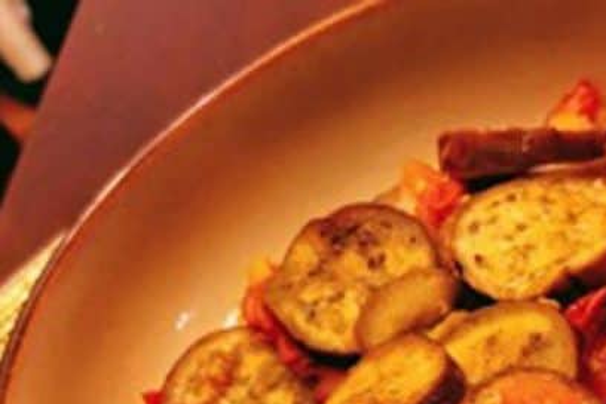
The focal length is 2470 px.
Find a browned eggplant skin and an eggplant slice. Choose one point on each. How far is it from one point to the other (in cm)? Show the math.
Browned eggplant skin: pixel (513, 150), depth ≈ 58.0 cm
Eggplant slice: pixel (545, 236), depth ≈ 56.2 cm
Gap in the image plane ≈ 2.2 cm
Depth gap = 58.0 − 56.2 = 1.8 cm
Total distance = √(gap in the image plane² + depth gap²) = √(2.2² + 1.8²) = 2.8 cm
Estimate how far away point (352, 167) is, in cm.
63.5
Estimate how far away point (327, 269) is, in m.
0.588
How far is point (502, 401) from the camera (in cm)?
50.6
